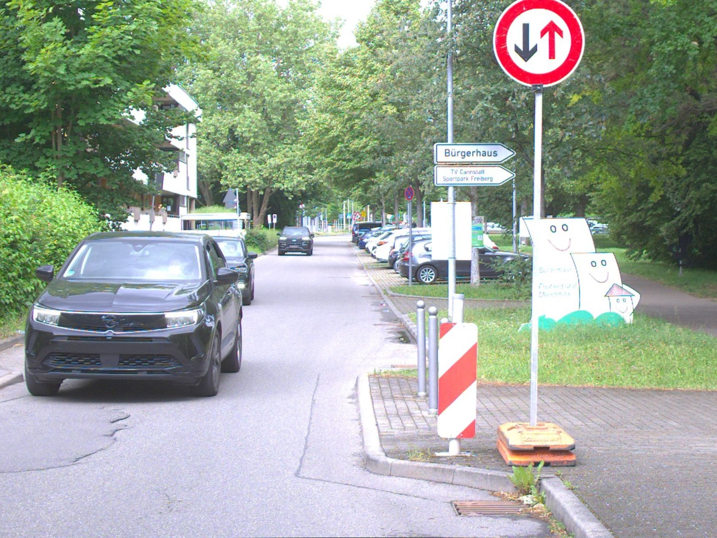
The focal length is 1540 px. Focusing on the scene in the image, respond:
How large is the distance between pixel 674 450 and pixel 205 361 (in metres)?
5.36

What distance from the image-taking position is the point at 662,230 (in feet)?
172

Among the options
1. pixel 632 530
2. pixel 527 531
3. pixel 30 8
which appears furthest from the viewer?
pixel 30 8

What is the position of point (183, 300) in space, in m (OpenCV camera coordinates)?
(-1.68, 0.30, 14.70)

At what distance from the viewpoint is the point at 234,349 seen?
50.9 feet

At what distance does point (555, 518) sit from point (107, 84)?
24.2 m

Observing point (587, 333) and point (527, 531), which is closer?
point (527, 531)

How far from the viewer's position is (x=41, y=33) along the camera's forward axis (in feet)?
100

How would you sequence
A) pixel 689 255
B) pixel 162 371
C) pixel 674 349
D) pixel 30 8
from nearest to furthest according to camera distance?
pixel 162 371 < pixel 674 349 < pixel 30 8 < pixel 689 255

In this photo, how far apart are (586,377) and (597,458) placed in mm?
6683

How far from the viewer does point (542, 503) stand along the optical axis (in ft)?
29.0

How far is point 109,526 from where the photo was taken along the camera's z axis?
8.31m

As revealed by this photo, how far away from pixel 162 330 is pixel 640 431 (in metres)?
4.83

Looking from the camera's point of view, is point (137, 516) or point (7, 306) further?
point (7, 306)

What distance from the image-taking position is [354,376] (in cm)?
1735

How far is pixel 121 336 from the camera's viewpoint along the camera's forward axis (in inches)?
578

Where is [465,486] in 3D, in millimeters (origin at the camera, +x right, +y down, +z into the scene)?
(659, 1335, 9494)

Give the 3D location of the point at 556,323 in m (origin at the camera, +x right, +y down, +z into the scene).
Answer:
(3.01, 0.82, 23.31)

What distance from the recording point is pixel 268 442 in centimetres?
1170

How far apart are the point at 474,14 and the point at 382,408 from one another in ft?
47.4

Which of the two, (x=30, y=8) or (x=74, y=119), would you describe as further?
(x=74, y=119)

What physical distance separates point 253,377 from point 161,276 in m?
1.73

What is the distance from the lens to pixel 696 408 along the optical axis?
14512mm
